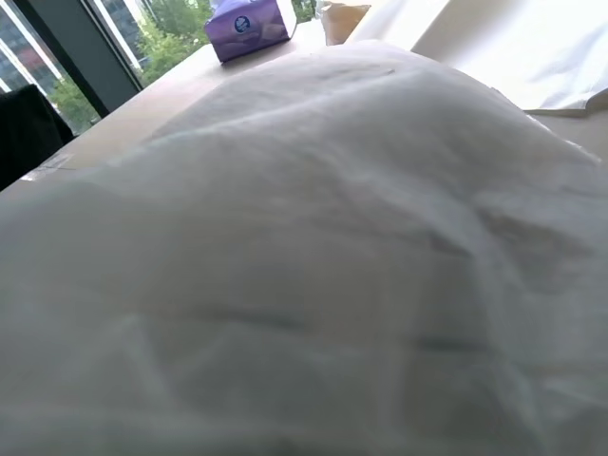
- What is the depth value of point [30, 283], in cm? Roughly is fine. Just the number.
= 8
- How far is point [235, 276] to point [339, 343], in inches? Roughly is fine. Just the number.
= 1
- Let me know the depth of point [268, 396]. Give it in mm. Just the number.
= 75
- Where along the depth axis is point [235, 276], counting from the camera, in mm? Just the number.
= 78
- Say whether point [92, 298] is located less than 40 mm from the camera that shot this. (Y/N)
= N.
